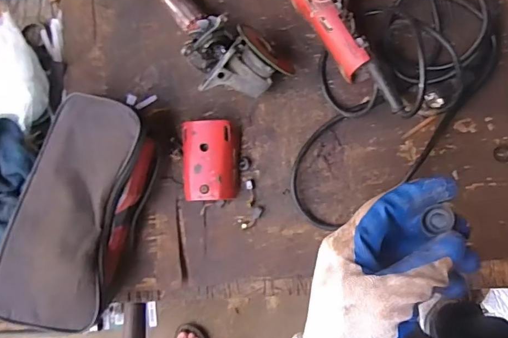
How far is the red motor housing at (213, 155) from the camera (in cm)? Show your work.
Opposite edges: (210, 119), (210, 201)
Physical size ≈ 8.9 cm
Size in the image = 201 - 119 = 82 px
Focal length ≈ 440 px
Distance = focal length · physical size / size in the image = 440 · 8.9 / 82 = 47.8 cm
